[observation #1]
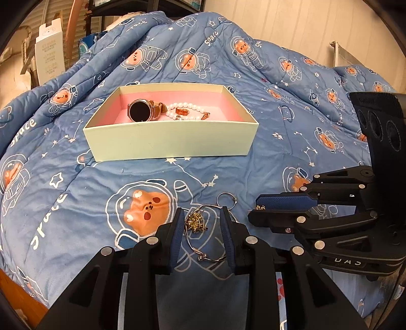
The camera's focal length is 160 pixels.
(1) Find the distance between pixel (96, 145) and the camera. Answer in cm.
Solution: 14.3
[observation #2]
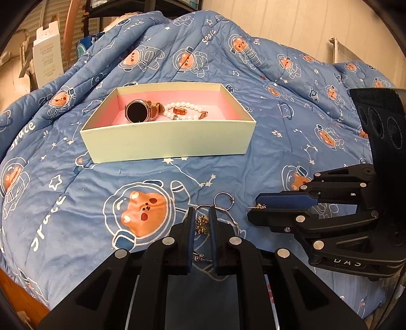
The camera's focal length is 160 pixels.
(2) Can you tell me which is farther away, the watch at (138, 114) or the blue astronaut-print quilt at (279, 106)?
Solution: blue astronaut-print quilt
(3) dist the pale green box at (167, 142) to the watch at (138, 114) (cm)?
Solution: 9.4
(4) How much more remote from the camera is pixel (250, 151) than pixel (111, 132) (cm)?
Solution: 6.7
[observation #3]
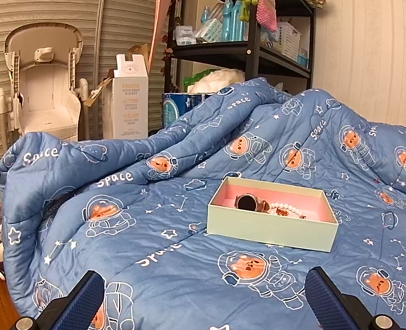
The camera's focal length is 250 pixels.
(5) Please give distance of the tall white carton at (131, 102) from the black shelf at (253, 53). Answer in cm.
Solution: 49.4
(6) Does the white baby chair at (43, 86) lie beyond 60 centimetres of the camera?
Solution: yes
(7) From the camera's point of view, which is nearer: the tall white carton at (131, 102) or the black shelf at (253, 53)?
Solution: tall white carton
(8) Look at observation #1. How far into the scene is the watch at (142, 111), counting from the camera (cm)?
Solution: 20.9
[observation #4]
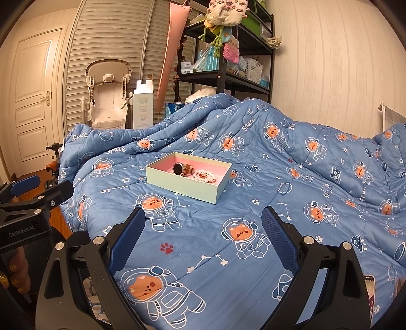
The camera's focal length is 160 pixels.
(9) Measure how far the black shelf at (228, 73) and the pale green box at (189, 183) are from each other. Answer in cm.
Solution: 83.4
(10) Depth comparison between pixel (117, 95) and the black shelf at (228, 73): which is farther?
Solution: pixel (117, 95)
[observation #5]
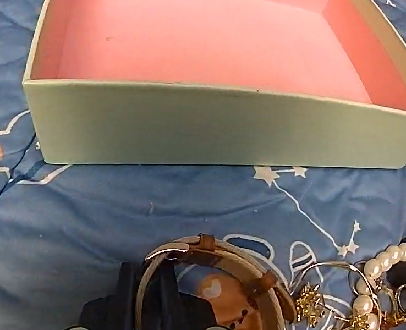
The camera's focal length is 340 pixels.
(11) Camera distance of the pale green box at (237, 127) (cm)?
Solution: 12.6
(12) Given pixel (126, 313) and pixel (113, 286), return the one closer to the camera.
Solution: pixel (126, 313)
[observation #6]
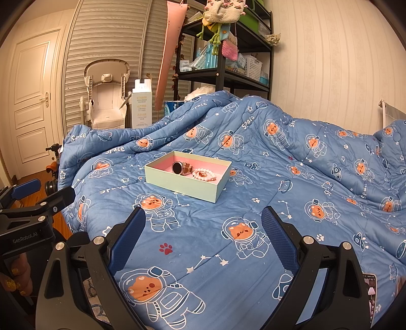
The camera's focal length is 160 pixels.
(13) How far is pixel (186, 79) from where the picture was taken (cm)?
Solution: 115.9
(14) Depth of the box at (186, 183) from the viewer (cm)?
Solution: 35.3
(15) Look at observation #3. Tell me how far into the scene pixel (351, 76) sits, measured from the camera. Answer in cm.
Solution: 129.9
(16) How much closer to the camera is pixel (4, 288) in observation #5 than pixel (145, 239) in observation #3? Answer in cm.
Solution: 23.5
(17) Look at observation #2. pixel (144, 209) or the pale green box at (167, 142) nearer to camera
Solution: pixel (144, 209)
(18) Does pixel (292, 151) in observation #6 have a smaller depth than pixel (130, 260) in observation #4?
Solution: no
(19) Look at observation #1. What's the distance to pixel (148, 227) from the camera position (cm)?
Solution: 11.8
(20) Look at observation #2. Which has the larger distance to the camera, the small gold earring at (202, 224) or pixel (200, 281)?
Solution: small gold earring at (202, 224)
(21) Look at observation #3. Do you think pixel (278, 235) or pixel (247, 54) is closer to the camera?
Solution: pixel (278, 235)
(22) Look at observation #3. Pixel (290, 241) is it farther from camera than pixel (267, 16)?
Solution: no
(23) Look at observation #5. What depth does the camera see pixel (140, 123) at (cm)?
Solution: 11.5
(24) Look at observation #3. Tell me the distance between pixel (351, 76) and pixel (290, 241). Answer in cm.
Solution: 140.5
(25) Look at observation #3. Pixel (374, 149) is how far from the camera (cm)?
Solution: 60.5
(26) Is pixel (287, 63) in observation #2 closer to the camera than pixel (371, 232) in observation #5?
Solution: no
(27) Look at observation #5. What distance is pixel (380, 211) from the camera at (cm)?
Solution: 16.4
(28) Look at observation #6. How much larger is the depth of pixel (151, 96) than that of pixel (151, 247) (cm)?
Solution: 55.0
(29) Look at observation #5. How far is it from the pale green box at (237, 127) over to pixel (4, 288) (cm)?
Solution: 10.3
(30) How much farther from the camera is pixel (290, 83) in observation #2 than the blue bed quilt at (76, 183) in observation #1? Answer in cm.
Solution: 29.3
